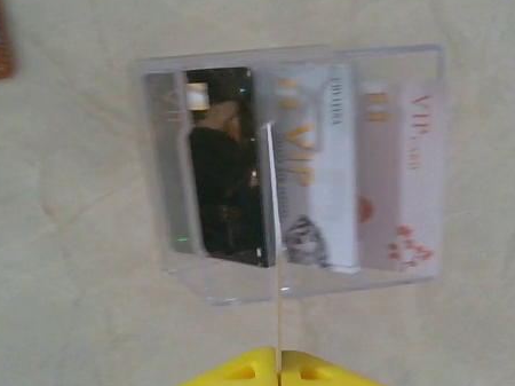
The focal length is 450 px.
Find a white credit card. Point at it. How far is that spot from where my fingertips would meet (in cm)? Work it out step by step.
Where the fingertips would meet: at (279, 376), depth ≈ 9.3 cm
White credit card: at (313, 108), depth ≈ 18.2 cm
Ahead = object depth − fingertip depth = 18.2 − 9.3 = 8.9 cm
Right of the fingertips ≈ 1.5 cm
Down from the fingertips ≈ -7.5 cm
Total distance = √(ahead² + right² + down²) = √(8.9² + 1.5² + (-7.5)²) = 11.7 cm
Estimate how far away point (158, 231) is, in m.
0.227
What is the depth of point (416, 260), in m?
0.202
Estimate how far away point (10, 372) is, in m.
0.228
